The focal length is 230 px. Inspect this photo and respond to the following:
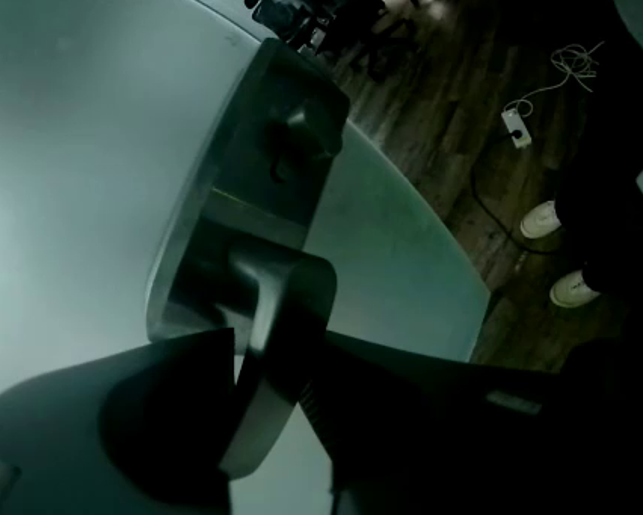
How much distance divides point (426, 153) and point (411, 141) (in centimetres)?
13.5

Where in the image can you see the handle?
(272, 354)

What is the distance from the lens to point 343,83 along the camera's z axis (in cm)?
168.1

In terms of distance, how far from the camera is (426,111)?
113.2cm

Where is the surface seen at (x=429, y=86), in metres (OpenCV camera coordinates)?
(0.709, -0.981, 1.134)

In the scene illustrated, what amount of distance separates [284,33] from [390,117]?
1.886 meters

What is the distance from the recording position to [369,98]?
4.746 ft

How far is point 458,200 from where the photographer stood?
96.2cm

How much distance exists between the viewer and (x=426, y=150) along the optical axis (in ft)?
3.622

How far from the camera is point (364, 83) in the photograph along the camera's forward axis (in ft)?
4.928

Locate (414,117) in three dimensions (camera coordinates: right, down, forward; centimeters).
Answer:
(58.0, -78.9, 118.1)

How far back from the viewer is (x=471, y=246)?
35.03 inches

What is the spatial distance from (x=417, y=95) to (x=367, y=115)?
1.203 feet

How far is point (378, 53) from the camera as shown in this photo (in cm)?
145.8
